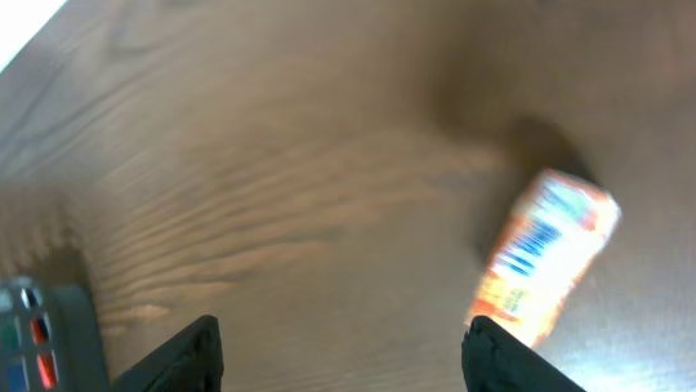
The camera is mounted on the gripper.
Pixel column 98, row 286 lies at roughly 0.39 meters from the camera.
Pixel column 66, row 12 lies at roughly 0.43 meters from the camera.
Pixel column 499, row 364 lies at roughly 0.08 meters from the camera.
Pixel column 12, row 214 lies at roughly 0.47 meters from the camera.
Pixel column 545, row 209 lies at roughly 0.17 meters from the camera.
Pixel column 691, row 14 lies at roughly 0.19 meters from the camera.
